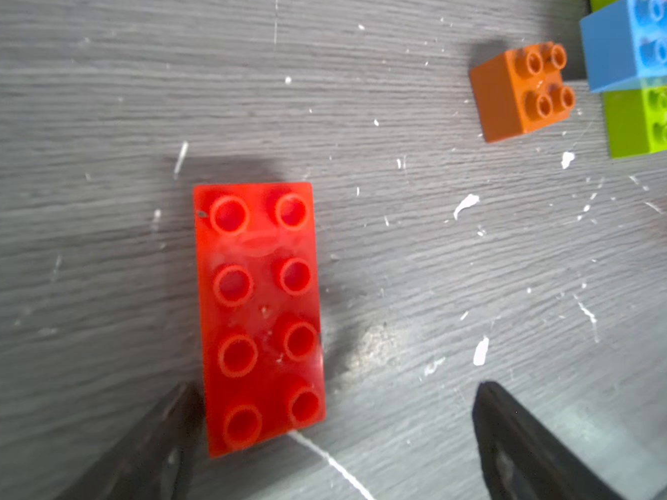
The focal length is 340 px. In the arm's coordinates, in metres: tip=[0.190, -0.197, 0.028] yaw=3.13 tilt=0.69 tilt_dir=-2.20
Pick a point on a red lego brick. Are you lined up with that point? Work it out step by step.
Red lego brick: pixel (262, 313)
Spot straight below the gripper: (308, 379)
Error right in the picture ≈ -0.020 m
Error up in the picture ≈ 0.027 m
Picture right, in the arm's axes = (cos(yaw), sin(yaw)) = (cos(3.13), sin(3.13)) = (-1.000, 0.012)
Picture up, in the arm's axes = (-sin(yaw), cos(yaw)) = (-0.012, -1.000)
Move = error right * picture right + error up * picture up = -0.020 * (-1.000, 0.012) + 0.027 * (-0.012, -1.000) = (0.020, -0.027) m
Target = tip + move = (0.190, -0.197) + (0.020, -0.027) = (0.210, -0.224) m
Distance to move = sqrt(0.020^2 + (-0.027)^2) = 0.034 m
Lined up (within 0.02 m)? 0.034 >= 0.02, so no
